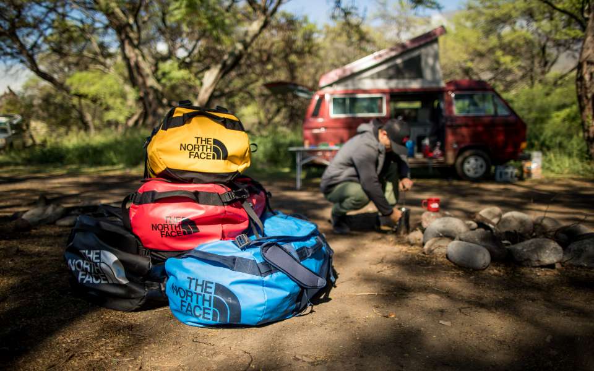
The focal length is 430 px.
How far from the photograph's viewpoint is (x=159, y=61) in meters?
21.2

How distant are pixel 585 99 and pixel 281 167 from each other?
809 cm

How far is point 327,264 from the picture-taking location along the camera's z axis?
11.0 ft

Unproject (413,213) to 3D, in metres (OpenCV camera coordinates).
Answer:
(1.72, 0.41, 6.30)

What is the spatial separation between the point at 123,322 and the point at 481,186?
819cm

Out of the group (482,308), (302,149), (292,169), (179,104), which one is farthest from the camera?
(292,169)

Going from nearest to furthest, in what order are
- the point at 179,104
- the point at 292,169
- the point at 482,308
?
the point at 482,308
the point at 179,104
the point at 292,169

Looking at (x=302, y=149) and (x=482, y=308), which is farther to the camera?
(x=302, y=149)

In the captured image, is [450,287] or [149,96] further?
[149,96]

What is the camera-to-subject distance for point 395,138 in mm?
4715

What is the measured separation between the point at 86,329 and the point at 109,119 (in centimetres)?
2103

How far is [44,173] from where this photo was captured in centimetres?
1228

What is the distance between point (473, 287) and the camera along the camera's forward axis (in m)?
3.39

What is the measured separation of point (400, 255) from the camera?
4.30 meters

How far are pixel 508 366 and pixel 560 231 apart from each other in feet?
8.48

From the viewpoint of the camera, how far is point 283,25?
21953 mm

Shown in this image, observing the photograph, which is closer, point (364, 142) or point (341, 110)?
point (364, 142)

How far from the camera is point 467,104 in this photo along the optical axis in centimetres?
1005

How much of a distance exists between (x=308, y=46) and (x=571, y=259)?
20.0m

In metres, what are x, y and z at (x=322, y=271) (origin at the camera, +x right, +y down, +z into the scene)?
(0.19, 0.64, 3.20)

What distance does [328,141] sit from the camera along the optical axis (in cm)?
1020

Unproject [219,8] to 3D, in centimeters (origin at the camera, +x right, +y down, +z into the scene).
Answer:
(-266, -605, 1467)

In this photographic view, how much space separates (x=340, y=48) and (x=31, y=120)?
1862cm
